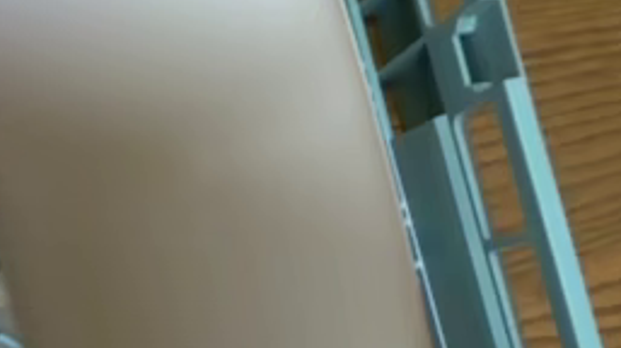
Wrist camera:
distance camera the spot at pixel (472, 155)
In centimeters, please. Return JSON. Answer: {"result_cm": 29.2}
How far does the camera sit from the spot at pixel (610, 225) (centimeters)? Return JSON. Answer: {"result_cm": 37.8}
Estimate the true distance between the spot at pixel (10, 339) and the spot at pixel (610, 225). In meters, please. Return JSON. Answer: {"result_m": 0.274}
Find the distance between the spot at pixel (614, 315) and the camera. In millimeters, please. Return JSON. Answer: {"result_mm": 368}
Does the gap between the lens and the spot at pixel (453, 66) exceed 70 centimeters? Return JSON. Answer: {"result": false}
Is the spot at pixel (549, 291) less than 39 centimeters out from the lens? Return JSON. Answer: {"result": true}
